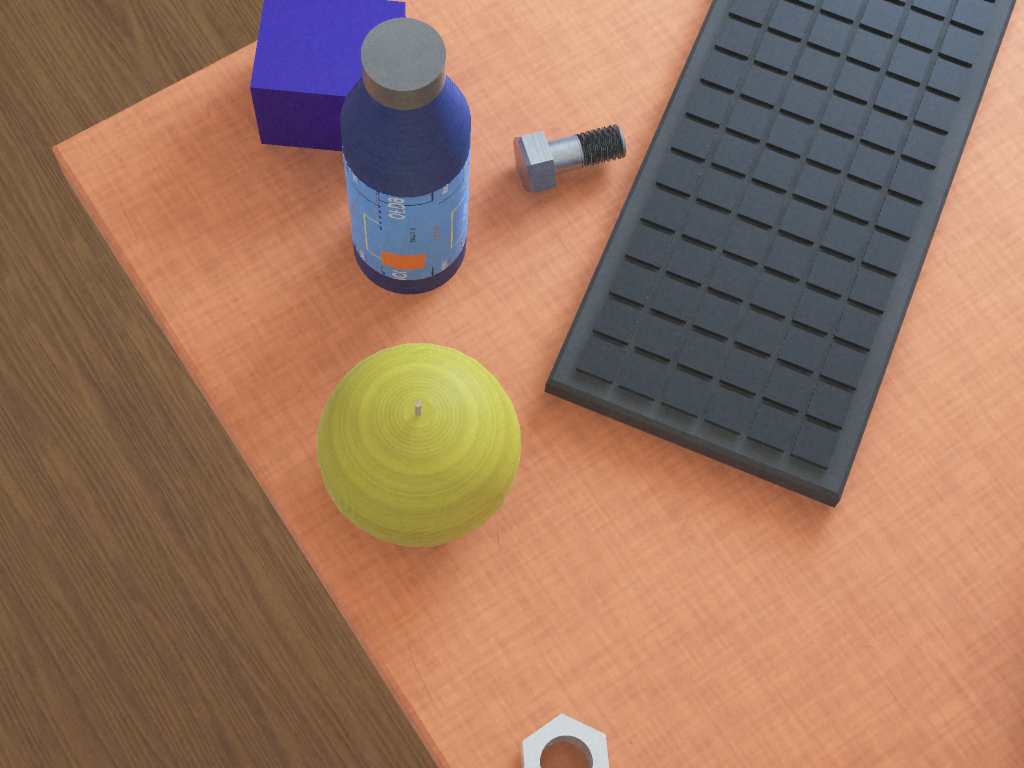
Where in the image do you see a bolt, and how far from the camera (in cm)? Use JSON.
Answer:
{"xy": [564, 154], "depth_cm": 71.4}

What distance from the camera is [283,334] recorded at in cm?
69.9

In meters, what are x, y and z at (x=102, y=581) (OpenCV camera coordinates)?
(-0.336, 0.162, 1.347)

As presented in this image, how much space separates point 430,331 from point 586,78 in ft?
0.474

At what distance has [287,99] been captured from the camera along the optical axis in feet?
2.276

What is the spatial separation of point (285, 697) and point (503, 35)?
2.363ft

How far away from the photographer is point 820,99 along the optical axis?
733 millimetres

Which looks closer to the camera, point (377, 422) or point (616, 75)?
point (377, 422)

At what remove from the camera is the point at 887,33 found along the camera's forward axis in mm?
747

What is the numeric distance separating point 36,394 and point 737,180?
33.77 inches

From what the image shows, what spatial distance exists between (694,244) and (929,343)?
0.364 feet

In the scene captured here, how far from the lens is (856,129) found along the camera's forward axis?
2.389ft

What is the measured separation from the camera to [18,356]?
4.640 feet

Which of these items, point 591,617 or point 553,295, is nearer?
point 591,617

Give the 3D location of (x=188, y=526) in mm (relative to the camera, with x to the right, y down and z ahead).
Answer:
(-270, 119, 1367)

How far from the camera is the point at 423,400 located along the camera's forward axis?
61.3 cm

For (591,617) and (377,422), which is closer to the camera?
(377,422)

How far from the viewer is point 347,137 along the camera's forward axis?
24.08 inches
